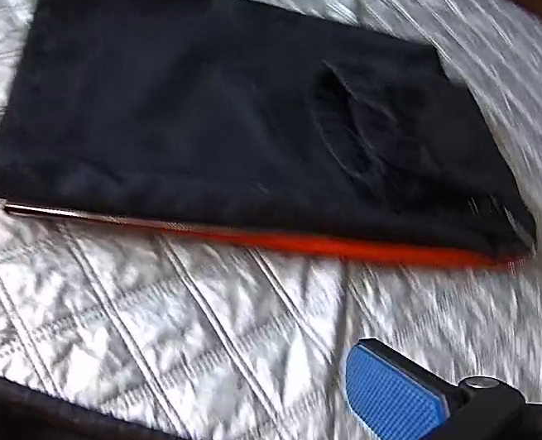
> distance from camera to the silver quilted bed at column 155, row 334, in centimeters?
33.0 centimeters.
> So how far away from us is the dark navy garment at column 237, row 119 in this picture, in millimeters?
433 millimeters.
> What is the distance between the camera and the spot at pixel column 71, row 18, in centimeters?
42.5 centimeters.
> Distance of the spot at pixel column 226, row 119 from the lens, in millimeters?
429 millimeters.
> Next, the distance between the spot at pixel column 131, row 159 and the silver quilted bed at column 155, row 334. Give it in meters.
0.111 meters.
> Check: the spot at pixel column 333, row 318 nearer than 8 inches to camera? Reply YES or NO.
NO.
